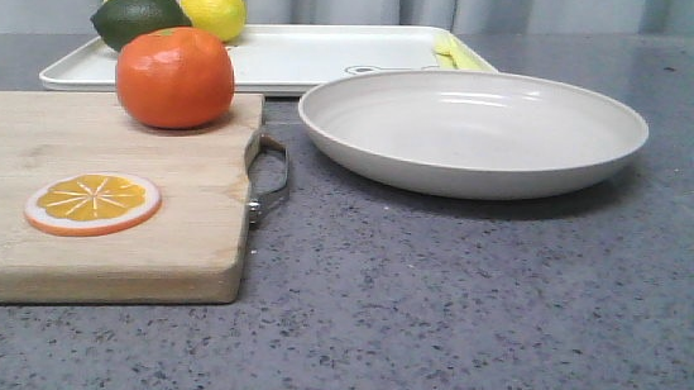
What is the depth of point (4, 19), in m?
0.76
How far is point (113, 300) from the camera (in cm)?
23.3
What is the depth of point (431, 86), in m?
0.46
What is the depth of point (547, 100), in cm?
42.5
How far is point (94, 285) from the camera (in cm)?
23.2
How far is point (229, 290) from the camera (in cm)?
23.4
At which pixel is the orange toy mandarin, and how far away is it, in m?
(170, 76), 0.343 m
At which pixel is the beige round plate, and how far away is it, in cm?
(550, 131), 40.6 cm
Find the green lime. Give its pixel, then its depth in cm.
(123, 17), 57.5 cm
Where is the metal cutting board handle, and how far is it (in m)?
(261, 142), 0.380 m
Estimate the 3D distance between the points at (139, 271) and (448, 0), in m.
0.63
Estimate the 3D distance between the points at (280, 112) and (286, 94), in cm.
1.5
